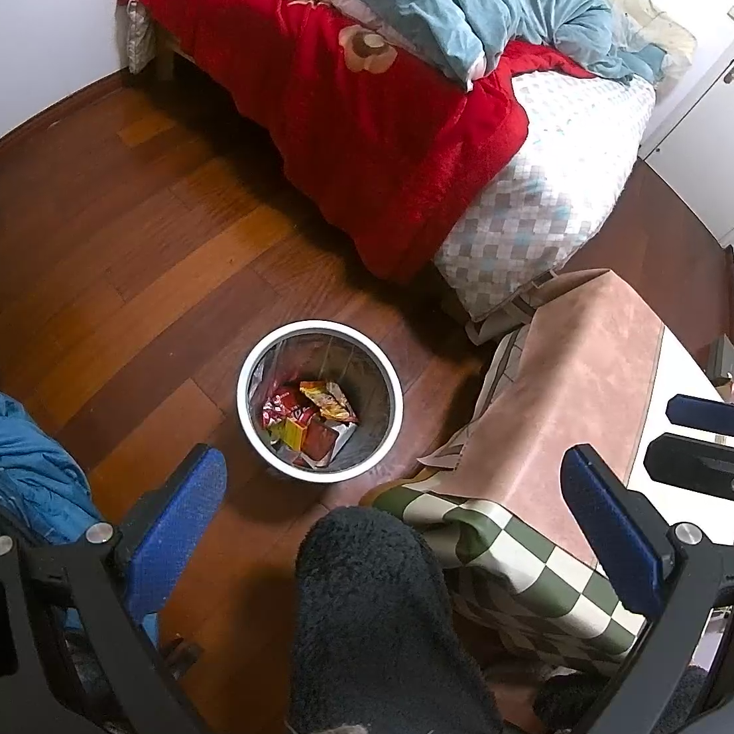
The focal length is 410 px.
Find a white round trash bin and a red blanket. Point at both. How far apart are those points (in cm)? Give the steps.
White round trash bin: pixel (301, 349), depth ≈ 65.5 cm
Red blanket: pixel (389, 145), depth ≈ 72.9 cm
Difference in the image plane ≈ 41.2 cm
Depth difference = 72.9 - 65.5 = 7.4 cm
Distance = √(difference in the image plane² + depth difference²) = √(41.2² + 7.4²) = 41.9 cm
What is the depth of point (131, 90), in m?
1.07
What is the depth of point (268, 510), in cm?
70.6
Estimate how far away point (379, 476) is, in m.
0.81
